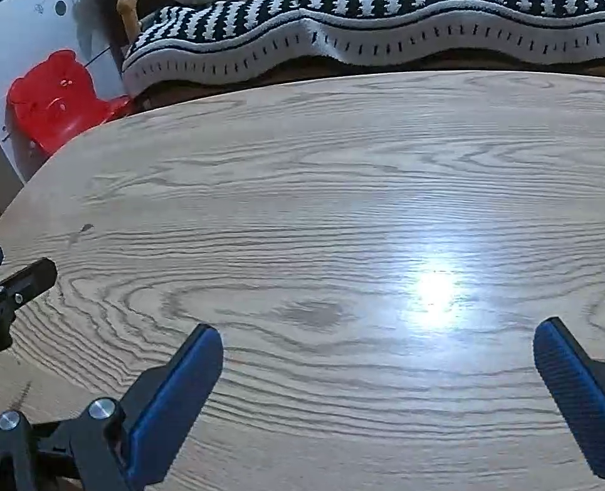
The spot at pixel <552, 9> further away than the spot at pixel <117, 301>? Reply YES or NO. -> YES
Which is closer: the spot at pixel <600, 170>, the spot at pixel <162, 6>? -> It looks like the spot at pixel <600, 170> is nearer.
How far apart, point to point, are the spot at pixel <373, 414> and the spot at pixel <117, 301>? -> The distance is about 24 cm.
How far away from the viewer does the spot at pixel <199, 446> sit? -> I'd say 21 cm.
Estimate the distance from the camera to the spot at pixel <373, 414>. -> 20 cm or so.
From this vantage point, how far off is the spot at pixel <347, 157>? -> 37 cm or so.
Judging from the image, how far is the spot at pixel <199, 446> from the spot at pixel <552, 9>? -> Just about 102 cm.
